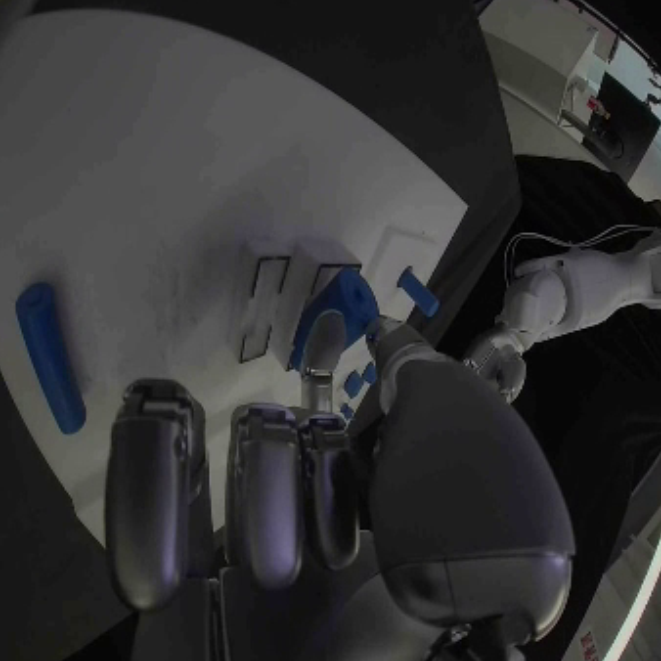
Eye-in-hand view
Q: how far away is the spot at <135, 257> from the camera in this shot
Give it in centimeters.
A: 9 centimeters
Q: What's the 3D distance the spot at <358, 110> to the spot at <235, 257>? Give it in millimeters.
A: 87 millimeters
